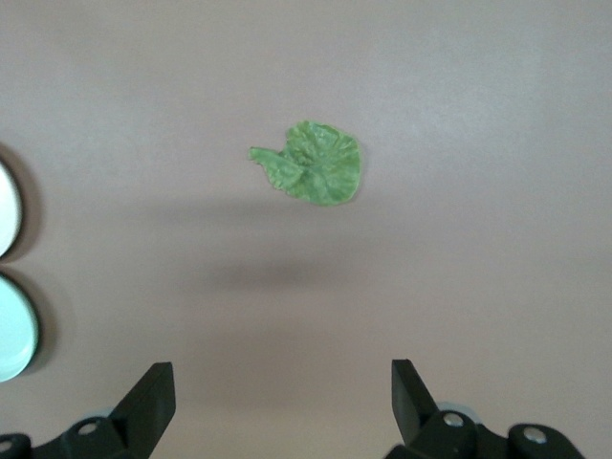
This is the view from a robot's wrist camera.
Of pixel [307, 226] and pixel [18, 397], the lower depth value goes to pixel [307, 226].
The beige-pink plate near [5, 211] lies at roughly 551 millimetres from the camera.
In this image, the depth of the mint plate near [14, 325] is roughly 588 millimetres.
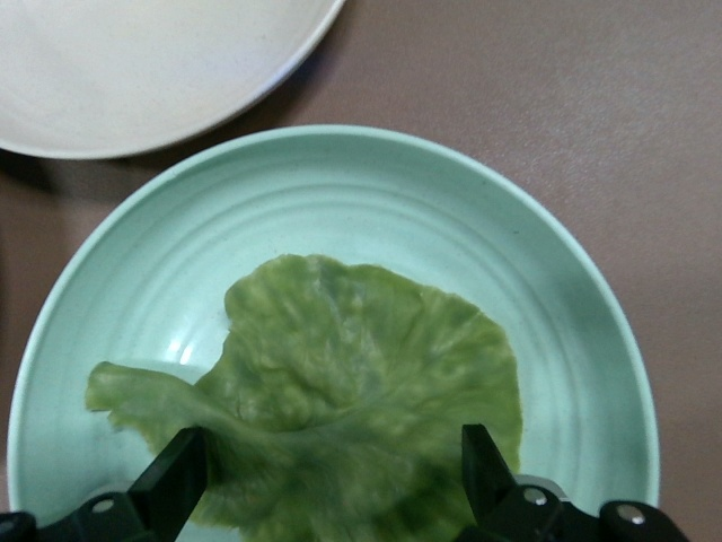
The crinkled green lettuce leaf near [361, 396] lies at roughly 146 millimetres from the camera.
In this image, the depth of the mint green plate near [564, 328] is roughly 142 millimetres.
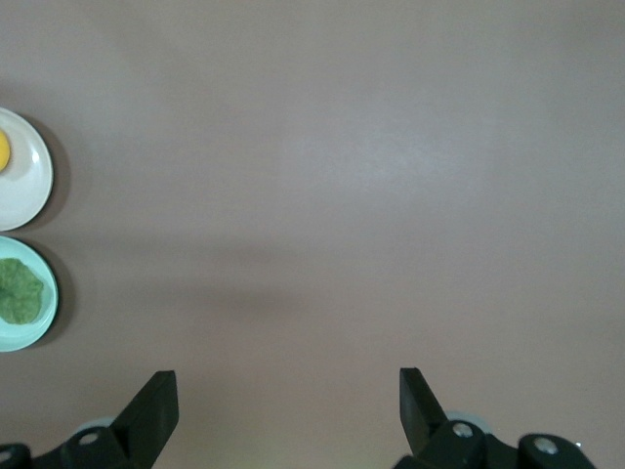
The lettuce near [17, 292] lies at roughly 638 millimetres from the camera.
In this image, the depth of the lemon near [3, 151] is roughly 595 millimetres.
